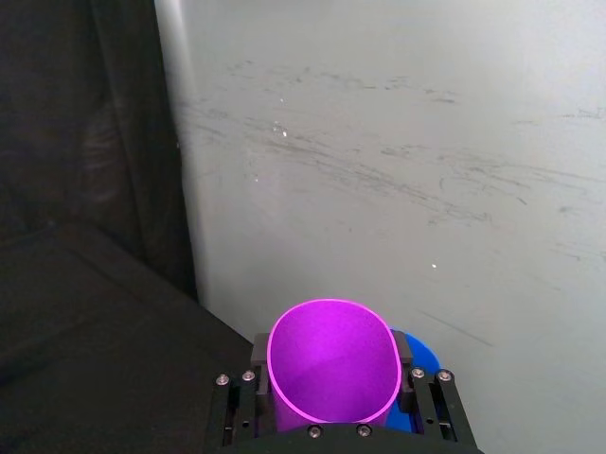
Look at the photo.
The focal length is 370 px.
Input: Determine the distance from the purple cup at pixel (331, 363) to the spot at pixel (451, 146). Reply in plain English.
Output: Straight-line distance, the purple cup at pixel (331, 363) to the spot at pixel (451, 146): 40.3cm.
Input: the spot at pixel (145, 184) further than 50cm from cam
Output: Yes.
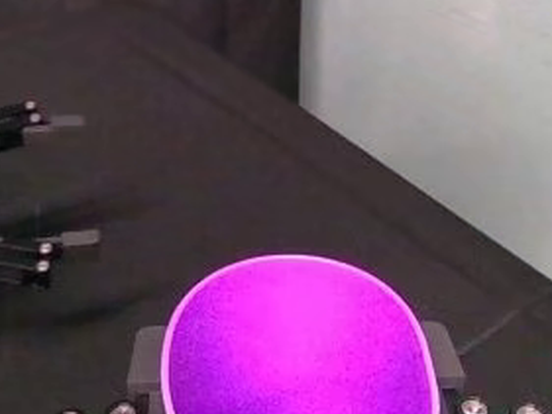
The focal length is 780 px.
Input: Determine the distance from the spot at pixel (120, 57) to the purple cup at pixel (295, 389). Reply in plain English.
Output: Straight-line distance, the spot at pixel (120, 57) to the purple cup at pixel (295, 389): 64.0cm.
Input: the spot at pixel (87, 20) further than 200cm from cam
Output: No.
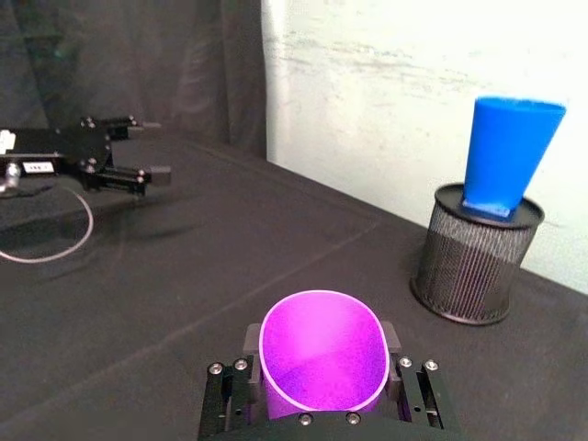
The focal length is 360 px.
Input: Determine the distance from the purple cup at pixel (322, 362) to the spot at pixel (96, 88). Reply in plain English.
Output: Straight-line distance, the purple cup at pixel (322, 362) to the spot at pixel (96, 88): 78.5cm.
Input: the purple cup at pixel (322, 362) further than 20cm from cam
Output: No.
